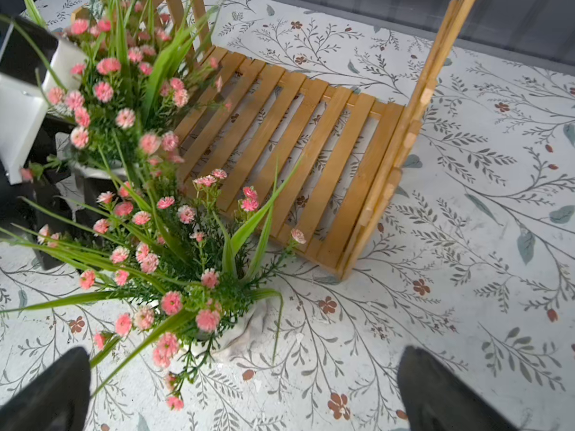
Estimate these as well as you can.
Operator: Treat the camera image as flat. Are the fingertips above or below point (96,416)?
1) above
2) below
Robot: 1)
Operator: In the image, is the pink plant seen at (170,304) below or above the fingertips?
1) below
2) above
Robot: 2)
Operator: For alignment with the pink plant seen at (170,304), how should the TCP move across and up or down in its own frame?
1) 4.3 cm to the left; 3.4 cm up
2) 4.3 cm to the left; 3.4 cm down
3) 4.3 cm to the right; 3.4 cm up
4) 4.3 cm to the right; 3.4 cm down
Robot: 2)
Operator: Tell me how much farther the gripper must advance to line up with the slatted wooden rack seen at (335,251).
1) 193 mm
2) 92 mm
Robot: 1)
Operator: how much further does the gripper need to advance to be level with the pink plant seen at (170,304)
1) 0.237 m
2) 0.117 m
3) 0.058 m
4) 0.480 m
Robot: 3)
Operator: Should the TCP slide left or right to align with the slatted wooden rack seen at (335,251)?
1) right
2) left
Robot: 1)
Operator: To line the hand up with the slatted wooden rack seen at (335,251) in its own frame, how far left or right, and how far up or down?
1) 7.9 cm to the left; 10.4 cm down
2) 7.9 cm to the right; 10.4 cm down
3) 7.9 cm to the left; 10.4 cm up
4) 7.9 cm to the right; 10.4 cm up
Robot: 2)
